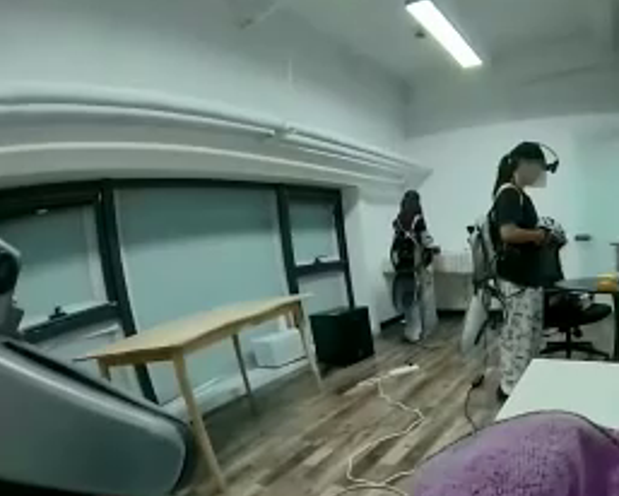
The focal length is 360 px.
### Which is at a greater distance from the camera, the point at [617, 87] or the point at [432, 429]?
The point at [617, 87].

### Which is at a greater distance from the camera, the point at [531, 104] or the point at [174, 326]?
The point at [531, 104].

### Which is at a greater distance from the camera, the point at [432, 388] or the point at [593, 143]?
The point at [593, 143].

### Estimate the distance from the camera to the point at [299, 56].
~3.83 metres.

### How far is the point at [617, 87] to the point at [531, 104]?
~1.03 metres.

